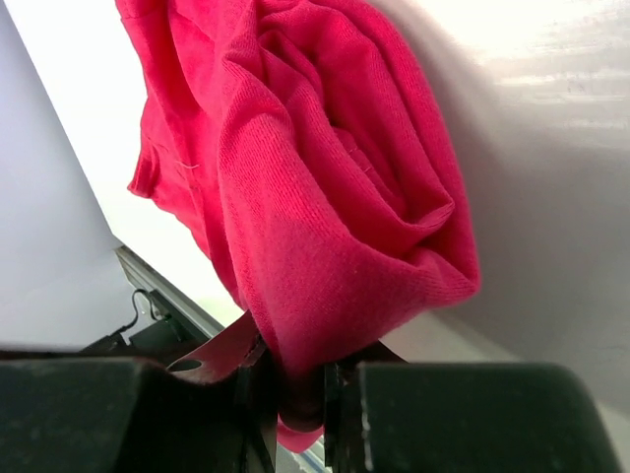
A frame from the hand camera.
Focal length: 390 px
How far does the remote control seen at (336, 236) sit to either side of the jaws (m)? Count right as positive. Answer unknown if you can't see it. unknown
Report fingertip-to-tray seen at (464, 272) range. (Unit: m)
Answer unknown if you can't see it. unknown
